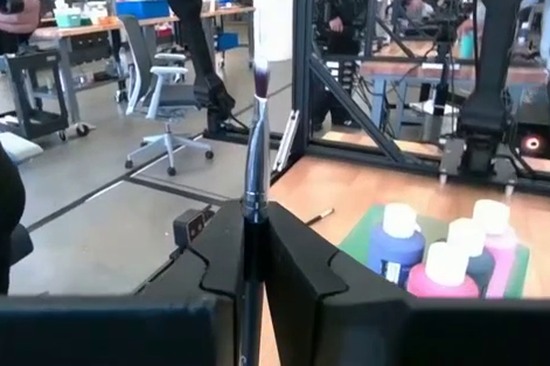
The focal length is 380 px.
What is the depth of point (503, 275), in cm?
34.8
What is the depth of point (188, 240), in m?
0.562
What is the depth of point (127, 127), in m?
3.900
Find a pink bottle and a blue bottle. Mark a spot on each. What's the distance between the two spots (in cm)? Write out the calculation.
Pink bottle: pixel (492, 213), depth ≈ 34.9 cm
Blue bottle: pixel (398, 239), depth ≈ 35.2 cm
Gap in the image plane ≈ 8.9 cm
Depth gap = 35.2 - 34.9 = 0.3 cm
Straight-line distance = sqrt(gap in the image plane^2 + depth gap^2) = sqrt(8.9^2 + 0.3^2) = 8.9 cm
